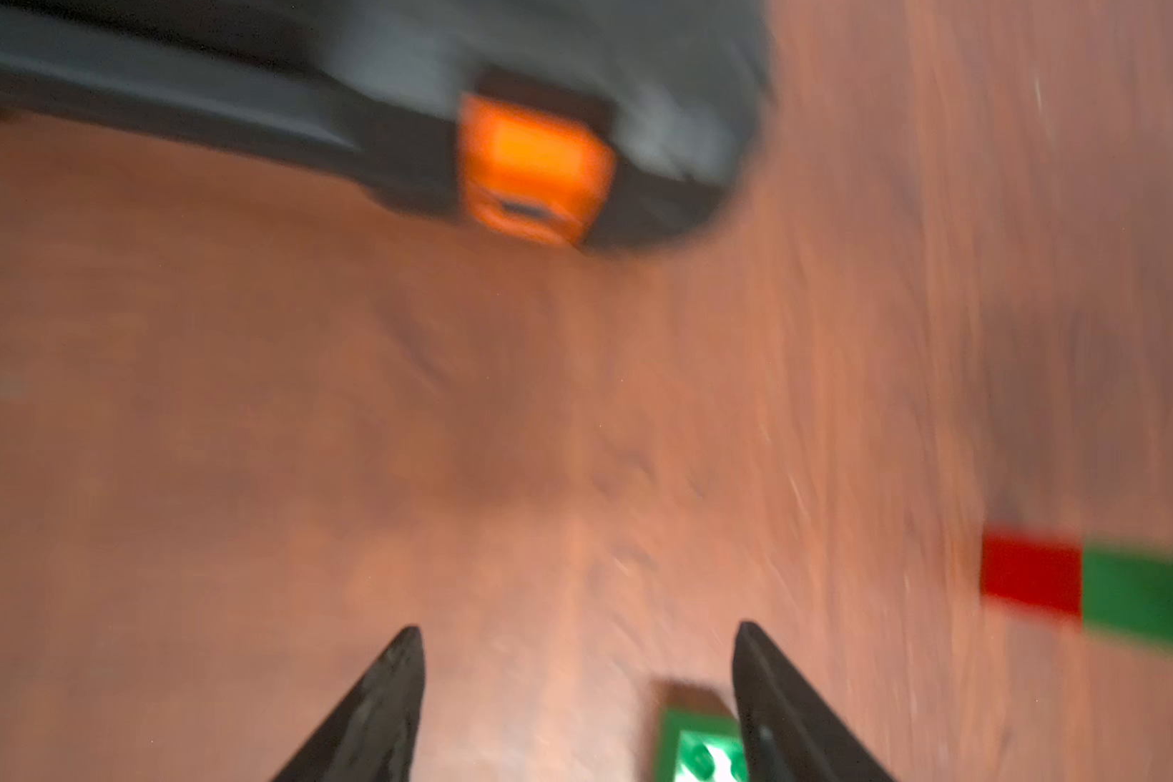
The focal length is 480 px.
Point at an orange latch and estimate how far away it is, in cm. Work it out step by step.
Location: (538, 163)
Edge pixels: (459, 156), (607, 193)
Apparent span = sqrt((607 - 459)^2 + (193 - 156)^2) = 153 px
True span: about 4.6 cm
Distance = focal length * true span / apparent span = 480 * 4.6 / 153 = 14.4 cm
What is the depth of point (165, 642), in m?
0.152
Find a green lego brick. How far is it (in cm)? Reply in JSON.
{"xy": [701, 753], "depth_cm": 17.7}
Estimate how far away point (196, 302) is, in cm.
16.7
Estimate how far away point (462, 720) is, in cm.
16.6
